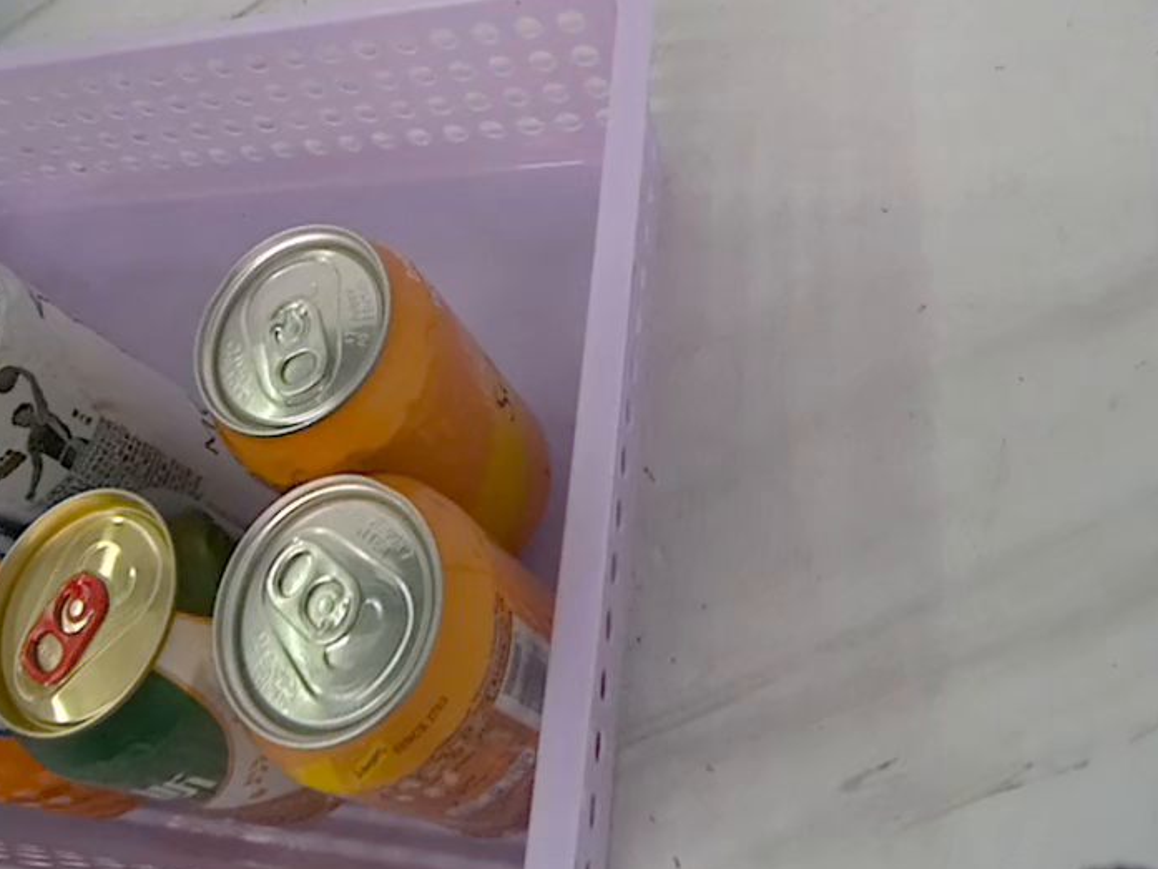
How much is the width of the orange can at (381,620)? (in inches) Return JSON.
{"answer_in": 2.9}

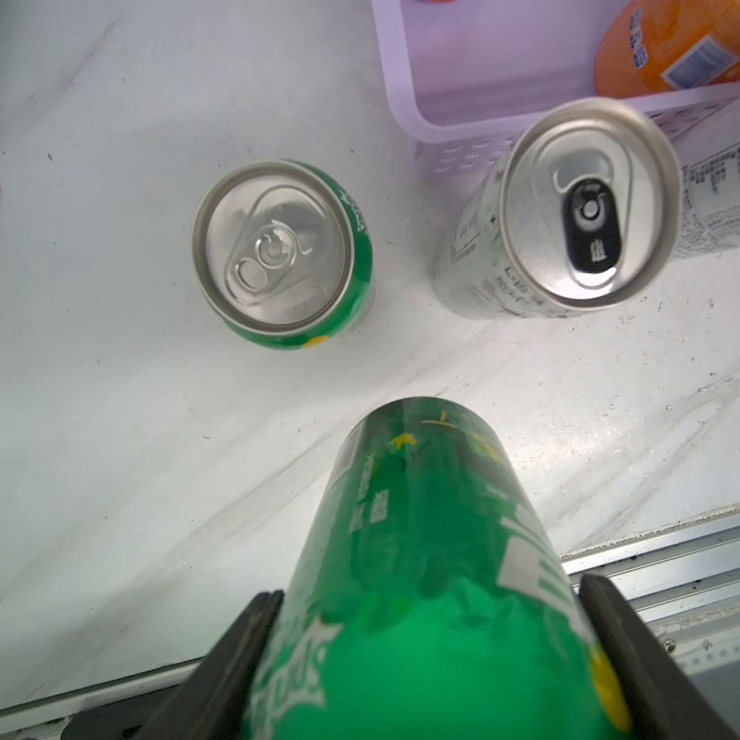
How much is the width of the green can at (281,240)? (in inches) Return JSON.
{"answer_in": 2.3}

